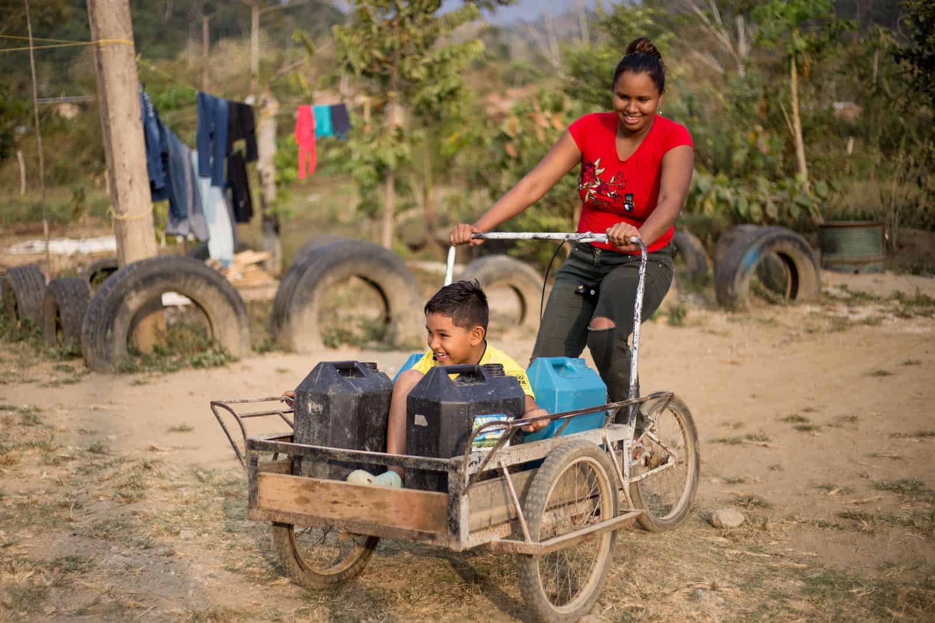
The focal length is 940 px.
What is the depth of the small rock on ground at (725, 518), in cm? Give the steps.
Edge pixels: (709, 521), (745, 516)
Physical size ≈ 18.2 cm
Apparent size = √((745 − 709)² + (521 − 516)²) = 36 px
Distance from the camera = focal length × physical size / apparent size = 940 × 18.2 / 36 = 475.2 cm
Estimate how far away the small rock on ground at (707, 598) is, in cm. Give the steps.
Edge pixels: (691, 592), (724, 602)
Physical size ≈ 13.9 cm
Apparent size = √((724 − 691)² + (602 − 592)²) = 34 px
Distance from the camera = focal length × physical size / apparent size = 940 × 13.9 / 34 = 384.3 cm
